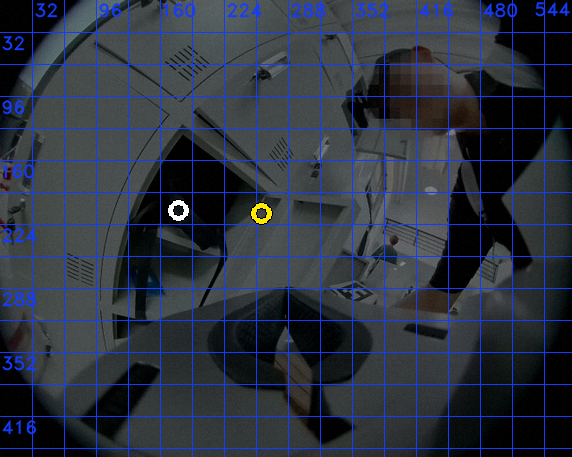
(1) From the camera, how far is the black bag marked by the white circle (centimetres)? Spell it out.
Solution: twenty-four centimetres
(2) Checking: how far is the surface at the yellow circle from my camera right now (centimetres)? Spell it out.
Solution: thirty-five centimetres
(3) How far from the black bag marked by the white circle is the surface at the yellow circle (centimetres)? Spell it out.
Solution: twenty centimetres
